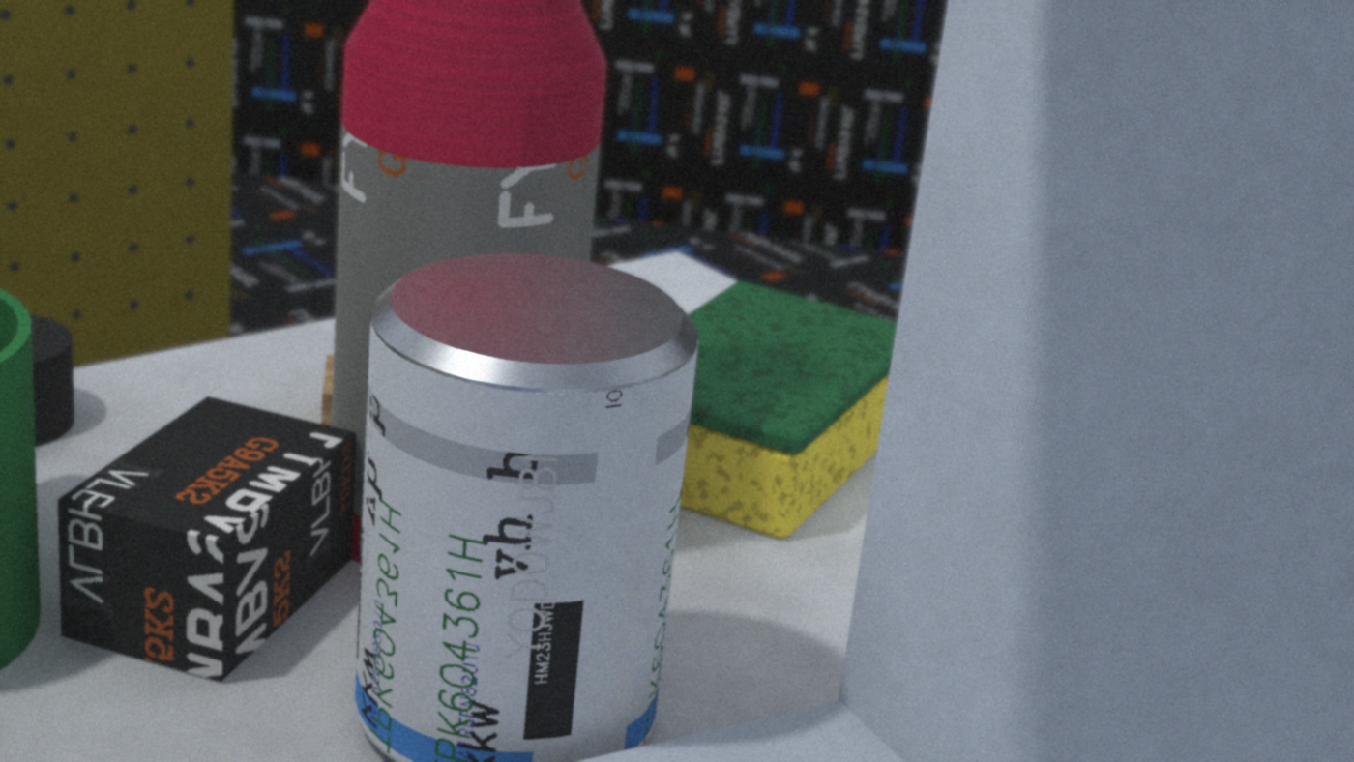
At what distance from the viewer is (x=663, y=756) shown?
1.490ft

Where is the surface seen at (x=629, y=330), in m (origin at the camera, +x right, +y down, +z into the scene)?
(-0.011, -0.011, 0.437)

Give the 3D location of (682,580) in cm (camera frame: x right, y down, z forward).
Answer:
(0.2, 5.7, 56.1)

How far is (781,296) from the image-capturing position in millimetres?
679

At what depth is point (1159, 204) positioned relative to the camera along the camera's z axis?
367mm

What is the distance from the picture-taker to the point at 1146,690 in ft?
1.266

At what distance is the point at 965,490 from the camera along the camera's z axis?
1.408 ft

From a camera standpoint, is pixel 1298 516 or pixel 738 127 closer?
pixel 1298 516

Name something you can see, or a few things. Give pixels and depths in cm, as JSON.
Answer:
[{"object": "sponge", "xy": [780, 405], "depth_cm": 59.4}, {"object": "box", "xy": [206, 536], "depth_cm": 47.5}]

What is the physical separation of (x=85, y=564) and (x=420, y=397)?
0.121 m

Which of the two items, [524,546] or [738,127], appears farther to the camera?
[738,127]

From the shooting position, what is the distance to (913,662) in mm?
454

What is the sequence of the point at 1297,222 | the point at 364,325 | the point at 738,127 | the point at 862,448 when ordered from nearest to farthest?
1. the point at 1297,222
2. the point at 364,325
3. the point at 862,448
4. the point at 738,127

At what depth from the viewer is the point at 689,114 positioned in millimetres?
3025

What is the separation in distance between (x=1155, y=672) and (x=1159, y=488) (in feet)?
0.120

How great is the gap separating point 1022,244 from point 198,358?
0.352 metres

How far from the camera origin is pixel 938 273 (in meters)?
0.429

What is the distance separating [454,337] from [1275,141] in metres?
0.175
